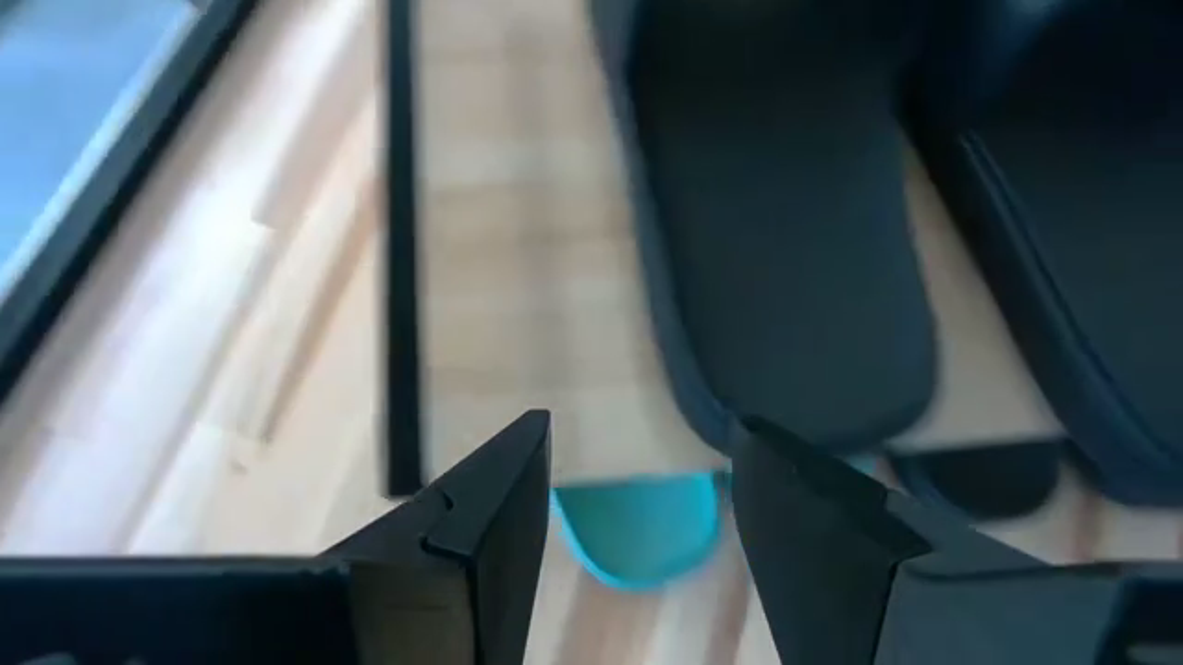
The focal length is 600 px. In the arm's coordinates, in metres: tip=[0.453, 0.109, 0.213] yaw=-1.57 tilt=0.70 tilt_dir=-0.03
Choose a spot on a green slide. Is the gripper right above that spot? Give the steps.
Green slide: pixel (636, 527)
Where the gripper would land: (623, 489)
Offset right in the image ≈ 0.015 m
Offset up in the image ≈ -0.004 m
Image right, in the arm's axes = (cos(yaw), sin(yaw)) = (cos(-1.57), sin(-1.57)) = (0.001, -1.000)
Image up, in the arm's axes = (-sin(yaw), cos(yaw)) = (1.000, 0.001)
Move = offset right · image right + offset up · image up = 0.015 · (0.001, -1.000) + (-0.004) · (1.000, 0.001) = (-0.004, -0.015) m
Target = tip + move = (0.453, 0.109) + (-0.004, -0.015) = (0.449, 0.094) m
Length of the move = √((-0.004)² + (-0.015)²) = 0.016 m
Lined up (within 0.02 m)? 0.016 < 0.02, so yes
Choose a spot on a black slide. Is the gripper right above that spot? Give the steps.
Black slide: pixel (777, 241)
Where the gripper would land: (623, 489)
Offset right in the image ≈ 0.055 m
Offset up in the image ≈ 0.083 m
Image right, in the arm's axes = (cos(yaw), sin(yaw)) = (cos(-1.57), sin(-1.57)) = (0.001, -1.000)
Image up, in the arm's axes = (-sin(yaw), cos(yaw)) = (1.000, 0.001)
Move = offset right · image right + offset up · image up = 0.055 · (0.001, -1.000) + 0.083 · (1.000, 0.001) = (0.083, -0.055) m
Target = tip + move = (0.453, 0.109) + (0.083, -0.055) = (0.536, 0.054) m
Length of the move = √(0.083² + (-0.055)²) = 0.100 m
Lined up (within 0.02 m)? 0.100 ≥ 0.02, so no
